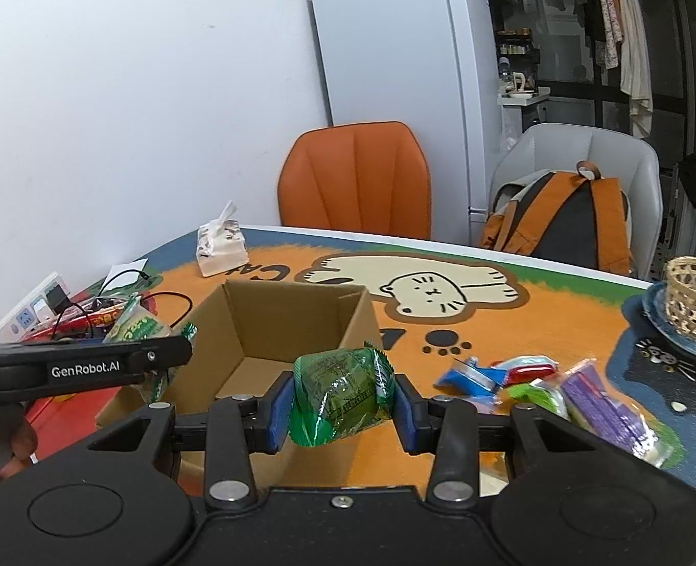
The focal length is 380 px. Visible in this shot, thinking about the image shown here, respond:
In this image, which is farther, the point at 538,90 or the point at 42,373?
the point at 538,90

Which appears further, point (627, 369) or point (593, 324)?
point (593, 324)

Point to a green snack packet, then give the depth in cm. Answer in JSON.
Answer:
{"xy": [339, 396], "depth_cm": 12.5}

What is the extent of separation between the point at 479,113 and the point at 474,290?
771 mm

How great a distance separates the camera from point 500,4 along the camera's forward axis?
84.57 inches

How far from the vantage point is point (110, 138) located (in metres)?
0.70

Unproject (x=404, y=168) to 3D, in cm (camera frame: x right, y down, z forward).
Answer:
(16.9, -34.2, 109.9)

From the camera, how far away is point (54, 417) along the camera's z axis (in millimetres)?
355

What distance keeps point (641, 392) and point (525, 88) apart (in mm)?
2226

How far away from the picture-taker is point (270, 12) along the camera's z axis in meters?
0.97

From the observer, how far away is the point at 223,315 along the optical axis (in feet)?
1.26

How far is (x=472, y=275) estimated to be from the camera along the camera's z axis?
20.64 inches

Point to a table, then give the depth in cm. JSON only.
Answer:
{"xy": [561, 320], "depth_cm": 40.2}

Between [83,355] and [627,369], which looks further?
[627,369]

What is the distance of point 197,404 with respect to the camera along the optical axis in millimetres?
345

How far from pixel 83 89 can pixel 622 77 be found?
264.8cm

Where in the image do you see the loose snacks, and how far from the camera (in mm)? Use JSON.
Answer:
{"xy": [556, 396], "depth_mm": 275}

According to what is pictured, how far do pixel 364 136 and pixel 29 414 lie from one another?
113.8cm

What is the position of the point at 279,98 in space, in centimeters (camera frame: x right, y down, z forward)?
(-21.6, -58.6, 110.2)

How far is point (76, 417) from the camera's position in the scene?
14.00 inches
